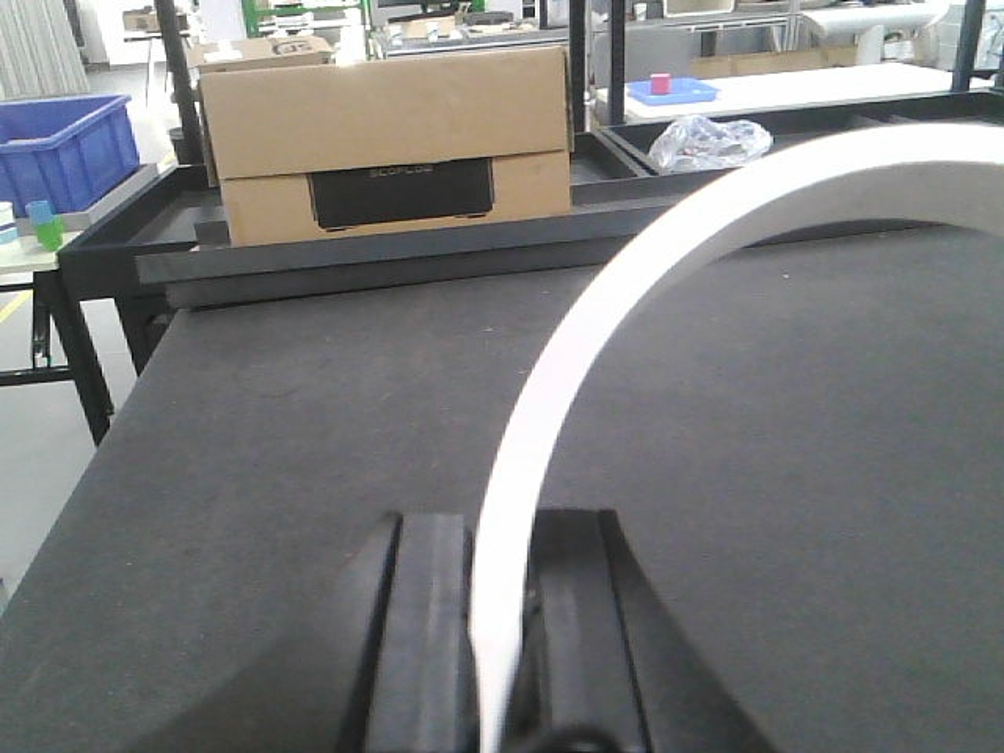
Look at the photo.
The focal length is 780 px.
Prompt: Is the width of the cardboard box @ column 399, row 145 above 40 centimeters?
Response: Nope.

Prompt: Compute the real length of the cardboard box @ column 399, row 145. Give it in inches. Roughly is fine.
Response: 18 inches.

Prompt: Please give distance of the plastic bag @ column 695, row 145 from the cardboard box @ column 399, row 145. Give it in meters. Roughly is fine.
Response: 1.03 meters.

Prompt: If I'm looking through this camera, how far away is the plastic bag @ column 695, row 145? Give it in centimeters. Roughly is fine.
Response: 182 centimeters.

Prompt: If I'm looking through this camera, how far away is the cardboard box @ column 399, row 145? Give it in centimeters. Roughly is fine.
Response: 101 centimeters.

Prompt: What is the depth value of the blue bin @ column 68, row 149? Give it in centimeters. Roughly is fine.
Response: 151 centimeters.

